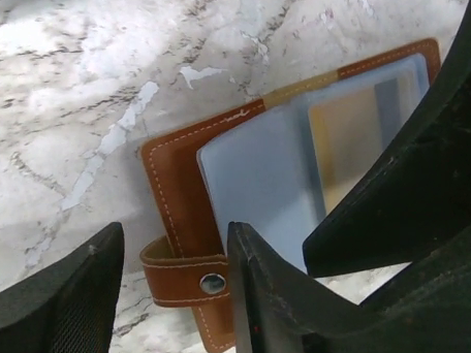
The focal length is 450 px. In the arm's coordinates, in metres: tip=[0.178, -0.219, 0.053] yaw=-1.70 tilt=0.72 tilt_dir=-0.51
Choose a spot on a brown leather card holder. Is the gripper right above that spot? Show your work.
Brown leather card holder: at (182, 258)
Where the gripper would land: (153, 207)
Offset right in the picture ≈ 0.009 m
Offset up in the picture ≈ -0.019 m
Picture right, in the arm's axes = (cos(yaw), sin(yaw)) = (cos(-1.70), sin(-1.70)) = (-0.129, -0.992)
Picture up, in the arm's axes = (-sin(yaw), cos(yaw)) = (0.992, -0.129)
Move = offset right * picture right + offset up * picture up = 0.009 * (-0.129, -0.992) + (-0.019) * (0.992, -0.129) = (-0.020, -0.006) m
Goal = tip + move = (0.178, -0.219) + (-0.020, -0.006) = (0.158, -0.225) m
Distance to move = sqrt((-0.020)^2 + (-0.006)^2) = 0.021 m
Lined up (within 0.02 m)? 0.021 >= 0.02, so no
